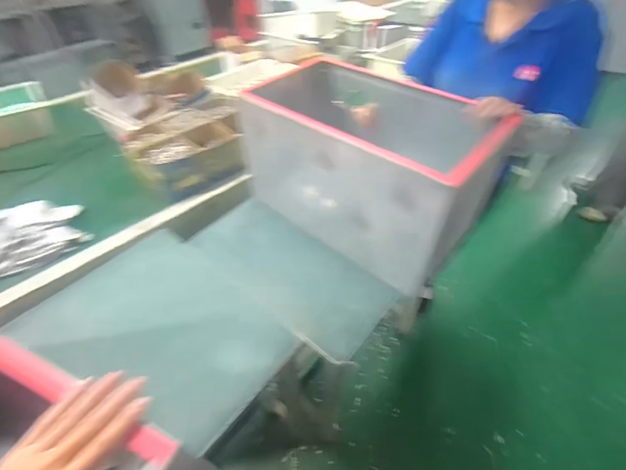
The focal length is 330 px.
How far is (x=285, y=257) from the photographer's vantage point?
87.8cm

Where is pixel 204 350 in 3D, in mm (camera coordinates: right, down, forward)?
(-265, 281, 796)

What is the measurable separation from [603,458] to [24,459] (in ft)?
5.12

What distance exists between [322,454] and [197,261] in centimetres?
83.1

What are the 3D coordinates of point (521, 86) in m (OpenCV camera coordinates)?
(0.486, -0.346, 0.759)

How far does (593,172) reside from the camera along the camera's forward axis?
1916 mm

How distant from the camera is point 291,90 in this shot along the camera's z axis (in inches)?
36.14

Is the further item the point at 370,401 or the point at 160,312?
the point at 370,401

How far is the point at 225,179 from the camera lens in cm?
96.3

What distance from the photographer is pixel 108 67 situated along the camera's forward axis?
114.1 centimetres

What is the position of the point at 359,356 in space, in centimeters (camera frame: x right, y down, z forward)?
(20.0, 52.0, 138.8)

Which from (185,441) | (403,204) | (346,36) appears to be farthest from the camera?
(346,36)

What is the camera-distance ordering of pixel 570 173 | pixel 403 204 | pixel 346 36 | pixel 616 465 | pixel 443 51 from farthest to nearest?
pixel 570 173, pixel 346 36, pixel 616 465, pixel 443 51, pixel 403 204

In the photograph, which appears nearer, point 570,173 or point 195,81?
point 195,81

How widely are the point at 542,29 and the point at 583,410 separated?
49.74 inches

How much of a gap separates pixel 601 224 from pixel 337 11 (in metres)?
1.92

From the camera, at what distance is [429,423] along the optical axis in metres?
1.22

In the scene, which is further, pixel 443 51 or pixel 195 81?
pixel 195 81

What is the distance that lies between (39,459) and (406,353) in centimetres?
131.4

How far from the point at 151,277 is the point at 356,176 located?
0.53 m

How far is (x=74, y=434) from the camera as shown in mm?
262

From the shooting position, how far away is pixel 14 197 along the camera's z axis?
1040 mm

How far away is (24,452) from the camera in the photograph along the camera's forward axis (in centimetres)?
24.9
